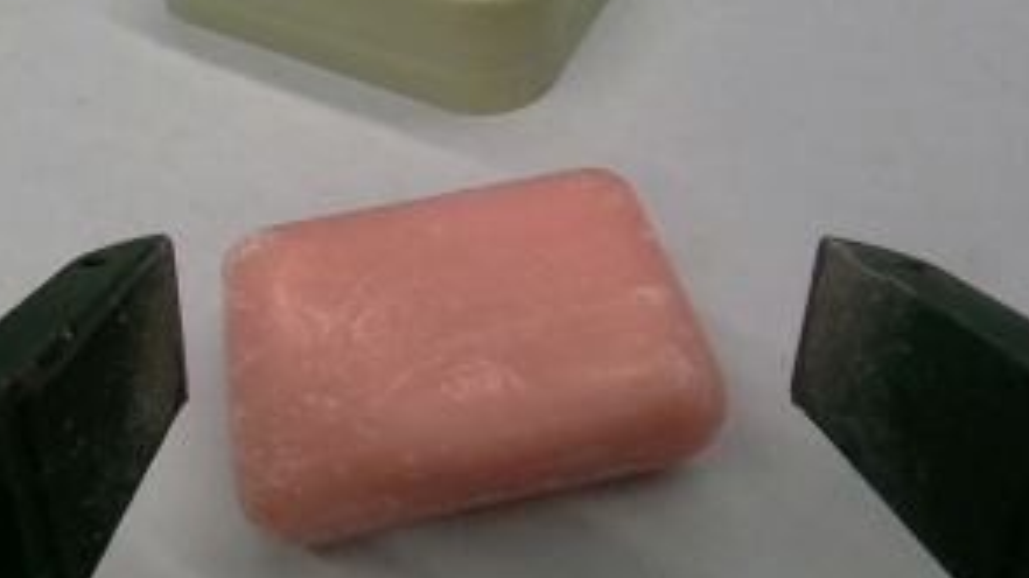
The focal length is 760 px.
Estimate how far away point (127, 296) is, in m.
0.083
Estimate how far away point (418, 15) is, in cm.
17.3
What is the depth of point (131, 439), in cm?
8.4
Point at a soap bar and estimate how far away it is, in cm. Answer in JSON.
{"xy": [470, 362], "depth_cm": 11.8}
